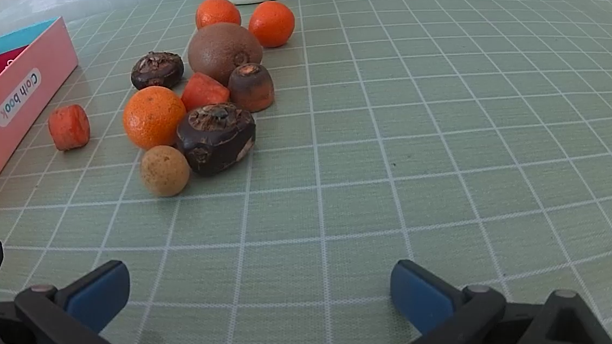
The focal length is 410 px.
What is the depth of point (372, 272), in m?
0.161
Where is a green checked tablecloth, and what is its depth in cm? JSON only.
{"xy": [461, 127], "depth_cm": 22.2}
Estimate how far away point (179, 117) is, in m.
0.236
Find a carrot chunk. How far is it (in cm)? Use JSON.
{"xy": [69, 127], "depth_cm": 25.2}
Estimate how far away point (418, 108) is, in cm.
24.3
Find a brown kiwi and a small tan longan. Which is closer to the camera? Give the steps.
Brown kiwi: pixel (224, 52), depth ~ 26.8 cm
Small tan longan: pixel (164, 172), depth ~ 20.0 cm
Compare the depths: 20.0 < 26.8
Closer to the camera: small tan longan
